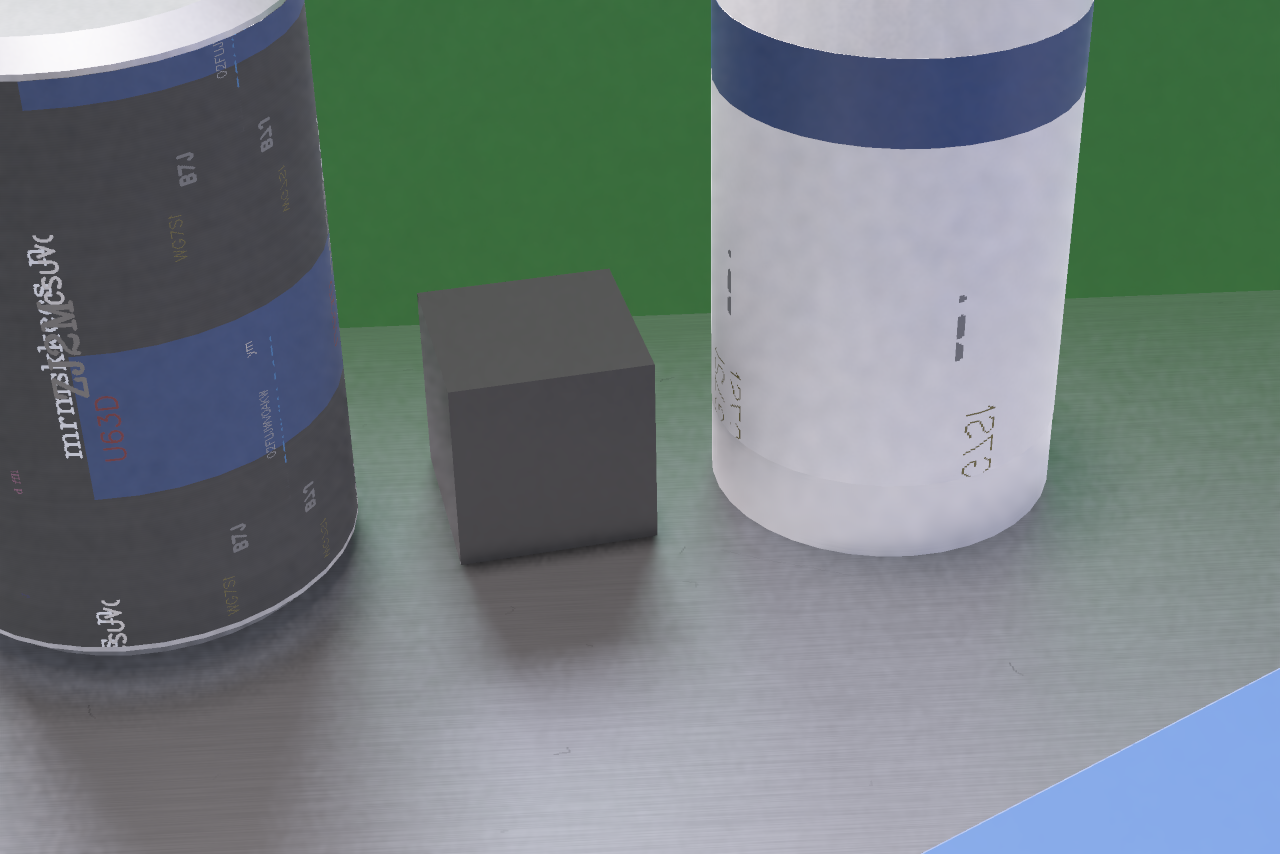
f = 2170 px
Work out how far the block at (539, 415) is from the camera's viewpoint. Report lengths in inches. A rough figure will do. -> 15 inches
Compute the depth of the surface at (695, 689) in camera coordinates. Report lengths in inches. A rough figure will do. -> 14 inches
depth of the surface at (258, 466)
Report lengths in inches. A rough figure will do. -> 14 inches
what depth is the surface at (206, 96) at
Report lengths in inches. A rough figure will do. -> 12 inches
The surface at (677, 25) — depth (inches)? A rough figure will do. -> 28 inches
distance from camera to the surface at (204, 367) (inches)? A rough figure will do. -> 13 inches
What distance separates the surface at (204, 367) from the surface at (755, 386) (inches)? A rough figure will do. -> 4 inches
